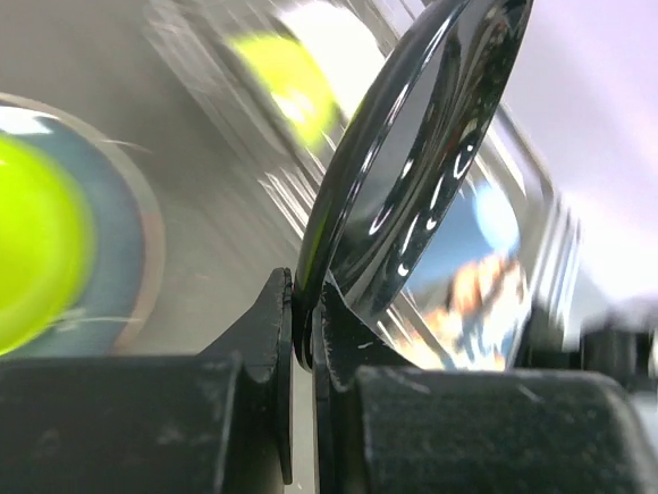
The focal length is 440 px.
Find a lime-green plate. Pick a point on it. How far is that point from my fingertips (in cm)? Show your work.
Where the fingertips would meet: at (303, 279), depth ≈ 14.9 cm
Lime-green plate: at (11, 218), depth ≈ 29.4 cm
Ahead = object depth - fingertip depth = 29.4 - 14.9 = 14.5 cm
Right of the fingertips ≈ -19.4 cm
Down from the fingertips ≈ -2.2 cm
Straight-line distance = √(ahead² + right² + down²) = √(14.5² + (-19.4)² + (-2.2)²) = 24.3 cm
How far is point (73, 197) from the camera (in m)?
0.311
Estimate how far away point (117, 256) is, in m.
0.320
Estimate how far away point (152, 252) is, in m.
0.367
